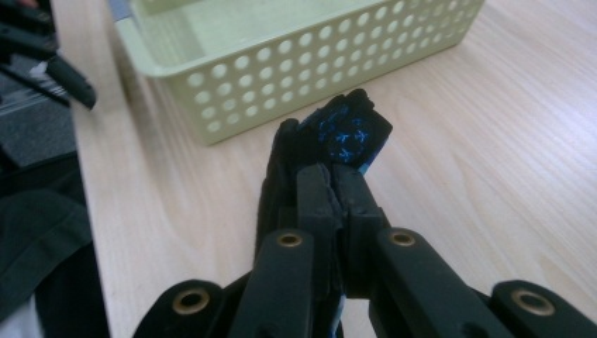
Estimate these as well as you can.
Camera distance of the surface at (x=231, y=192) in mm? Digits only.
Answer:
222
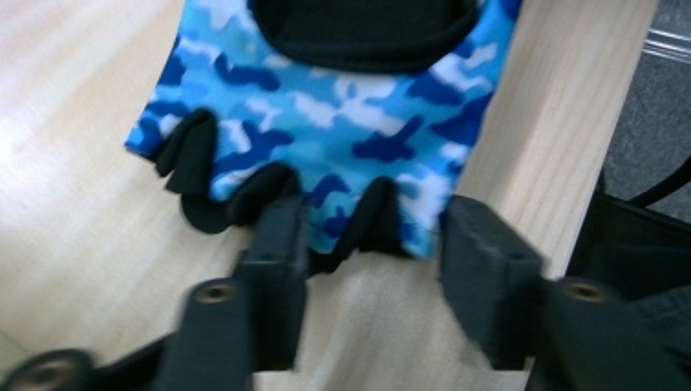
Camera distance of the surface at (x=273, y=70) in mm? Digits only.
Answer:
102
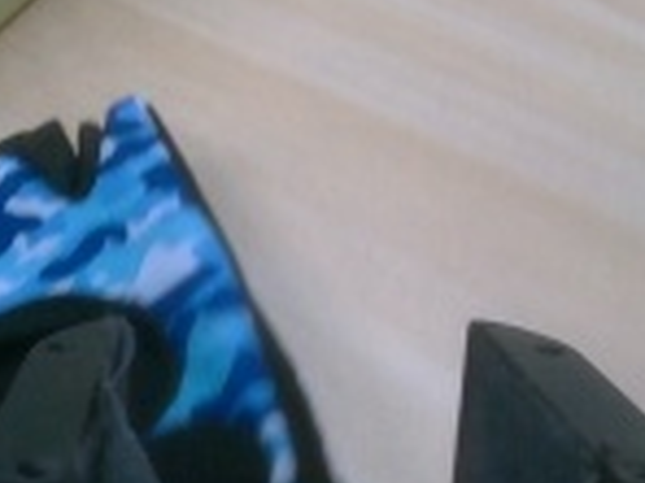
Camera distance of the surface at (x=246, y=71) in mm? Digits only.
Answer:
234
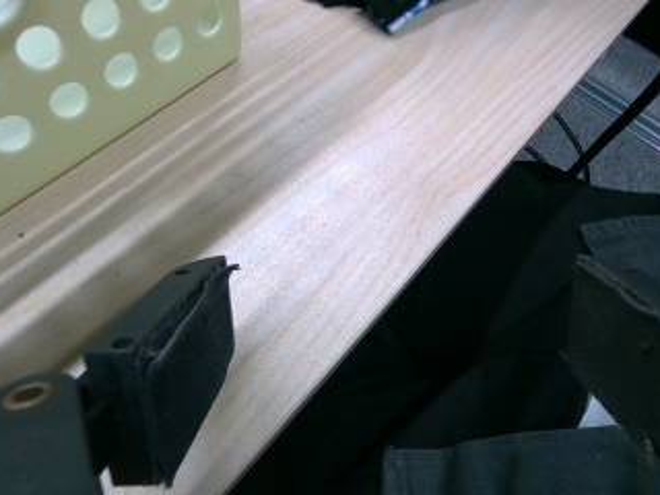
Camera distance of the surface at (x=318, y=104) in mm? Digits only.
Answer:
151
